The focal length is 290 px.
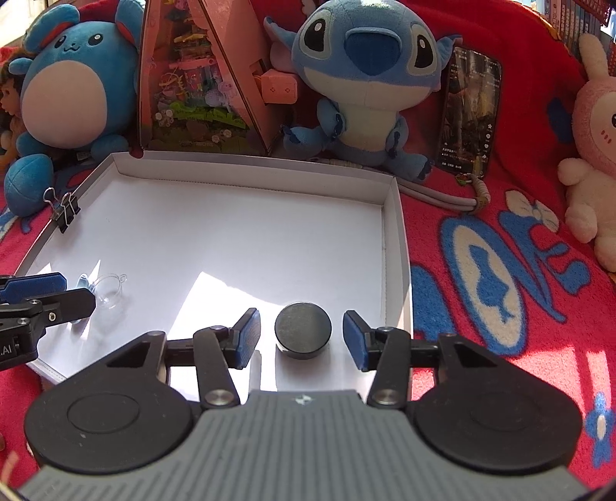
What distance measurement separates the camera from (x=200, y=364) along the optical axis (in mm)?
71

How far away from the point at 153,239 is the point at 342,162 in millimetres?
195

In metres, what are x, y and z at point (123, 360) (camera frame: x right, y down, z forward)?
(-0.054, 0.034, 0.068)

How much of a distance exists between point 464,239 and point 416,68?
0.160 metres

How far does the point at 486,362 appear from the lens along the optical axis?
65 millimetres

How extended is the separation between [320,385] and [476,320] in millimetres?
125

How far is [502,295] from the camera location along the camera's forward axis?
0.195m

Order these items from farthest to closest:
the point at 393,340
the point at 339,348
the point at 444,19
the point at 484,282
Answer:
1. the point at 444,19
2. the point at 484,282
3. the point at 339,348
4. the point at 393,340

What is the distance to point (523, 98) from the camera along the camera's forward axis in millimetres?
253

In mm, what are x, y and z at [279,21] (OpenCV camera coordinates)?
(-30, -270, 266)

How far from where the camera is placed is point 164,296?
0.187 metres

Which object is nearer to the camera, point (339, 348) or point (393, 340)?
point (393, 340)

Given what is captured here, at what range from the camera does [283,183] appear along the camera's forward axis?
25.5cm

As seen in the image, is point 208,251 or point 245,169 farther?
point 245,169

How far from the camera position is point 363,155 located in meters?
0.273

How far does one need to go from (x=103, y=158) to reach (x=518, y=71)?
0.544 m

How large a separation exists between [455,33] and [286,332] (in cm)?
36.7

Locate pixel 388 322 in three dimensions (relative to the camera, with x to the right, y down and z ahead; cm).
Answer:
(5.5, 5.0, 17.8)

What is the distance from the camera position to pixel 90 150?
0.971ft

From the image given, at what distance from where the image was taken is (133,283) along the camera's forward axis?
19.1 centimetres

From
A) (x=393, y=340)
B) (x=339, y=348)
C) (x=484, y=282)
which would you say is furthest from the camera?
(x=484, y=282)

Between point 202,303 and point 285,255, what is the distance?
0.233ft
